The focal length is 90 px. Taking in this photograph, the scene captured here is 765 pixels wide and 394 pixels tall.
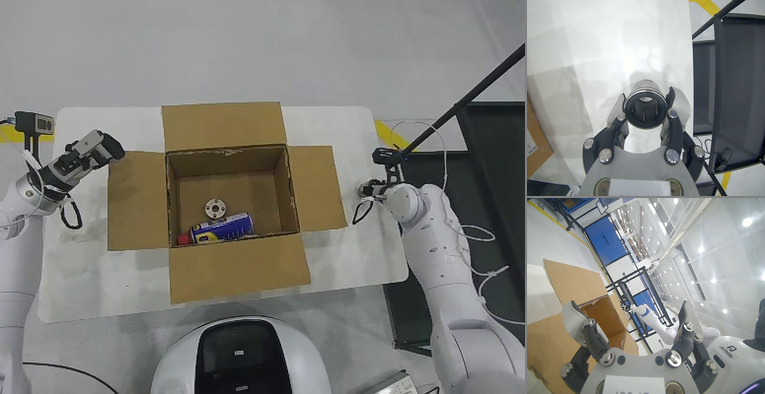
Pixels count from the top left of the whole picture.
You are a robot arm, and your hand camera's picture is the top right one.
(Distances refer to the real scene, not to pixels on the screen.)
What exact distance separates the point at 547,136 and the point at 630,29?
12.62 inches

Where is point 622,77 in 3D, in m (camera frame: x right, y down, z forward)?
(-0.038, -0.034, 0.171)

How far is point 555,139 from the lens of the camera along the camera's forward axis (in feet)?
0.691

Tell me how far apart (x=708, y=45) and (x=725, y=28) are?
437 millimetres

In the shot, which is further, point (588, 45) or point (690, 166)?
point (588, 45)

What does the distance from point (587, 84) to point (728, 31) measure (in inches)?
21.60

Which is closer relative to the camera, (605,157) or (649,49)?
(605,157)

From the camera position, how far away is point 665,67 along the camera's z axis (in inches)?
6.54

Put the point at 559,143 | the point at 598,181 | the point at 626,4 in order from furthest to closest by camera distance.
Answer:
the point at 559,143 → the point at 626,4 → the point at 598,181

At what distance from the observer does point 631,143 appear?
0.209 metres

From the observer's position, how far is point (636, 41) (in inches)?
6.13

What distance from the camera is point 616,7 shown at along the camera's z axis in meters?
0.143

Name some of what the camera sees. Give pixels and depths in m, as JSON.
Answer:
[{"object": "dark rack", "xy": [735, 92], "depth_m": 0.371}, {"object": "white table", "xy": [601, 46], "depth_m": 0.158}, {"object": "short metal tube", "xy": [646, 86], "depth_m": 0.109}]

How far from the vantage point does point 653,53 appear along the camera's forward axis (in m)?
0.160

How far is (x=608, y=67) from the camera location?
0.549 ft

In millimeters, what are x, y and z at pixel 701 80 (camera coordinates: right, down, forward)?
(505, -125, 737)

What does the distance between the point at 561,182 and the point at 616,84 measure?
0.387 meters

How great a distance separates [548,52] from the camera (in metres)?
0.161
